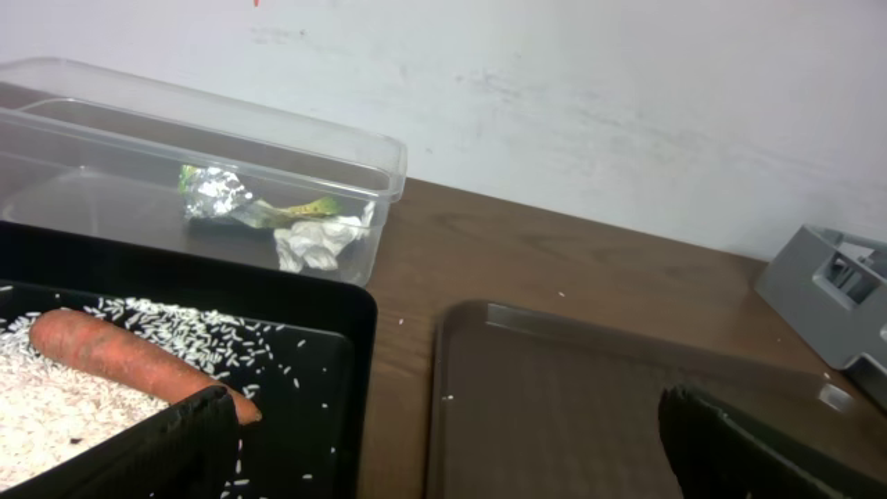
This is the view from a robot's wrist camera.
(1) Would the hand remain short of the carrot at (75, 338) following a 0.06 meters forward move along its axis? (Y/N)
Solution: Y.
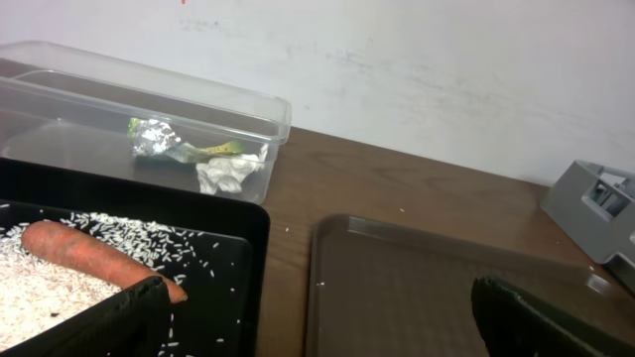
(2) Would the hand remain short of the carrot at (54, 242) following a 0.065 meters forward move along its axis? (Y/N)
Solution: Y.
